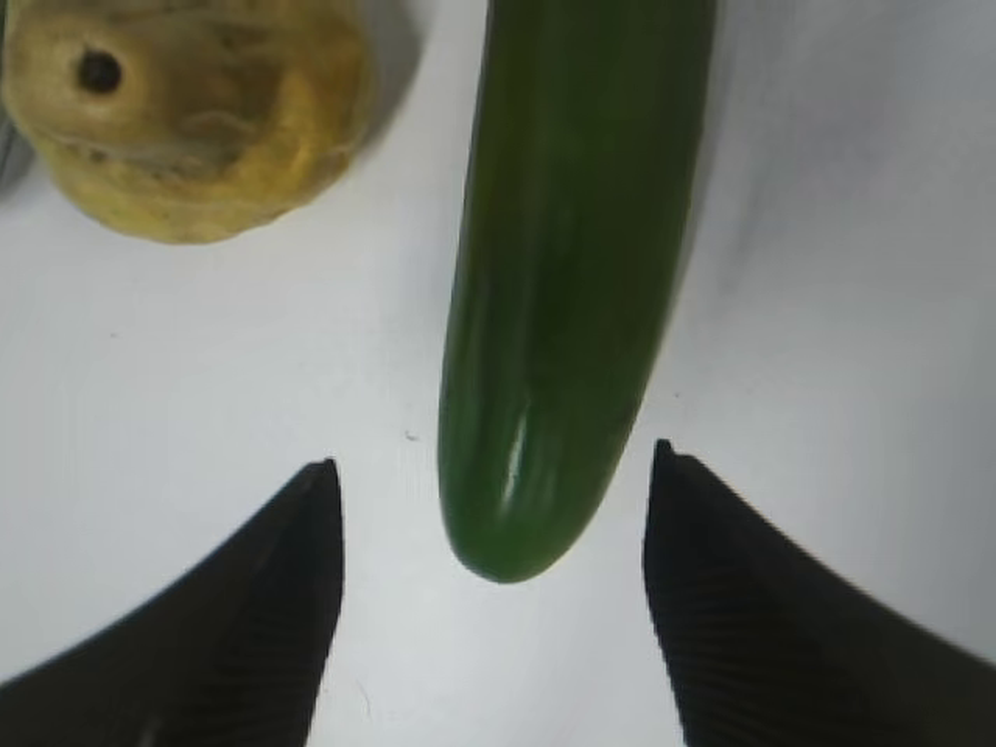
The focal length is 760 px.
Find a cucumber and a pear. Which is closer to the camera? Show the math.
Cucumber: at (576, 234), depth ≈ 15.1 cm
Pear: at (189, 109), depth ≈ 12.3 cm
Comparison: 12.3 < 15.1
Answer: pear
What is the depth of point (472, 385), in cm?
16.4
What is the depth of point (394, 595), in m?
0.21
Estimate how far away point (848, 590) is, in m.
0.08
